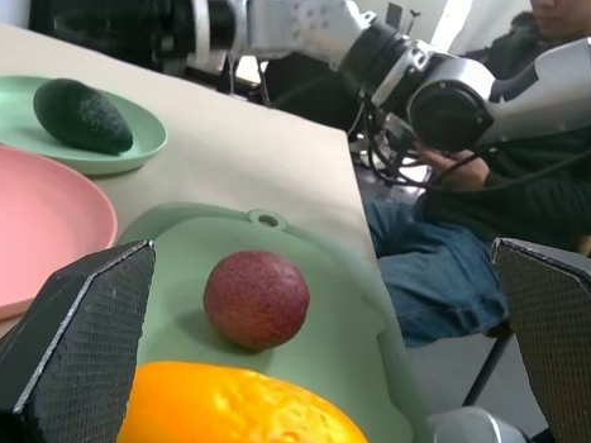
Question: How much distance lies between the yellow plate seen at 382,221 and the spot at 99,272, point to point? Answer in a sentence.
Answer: This photo doesn't show any yellow plate.

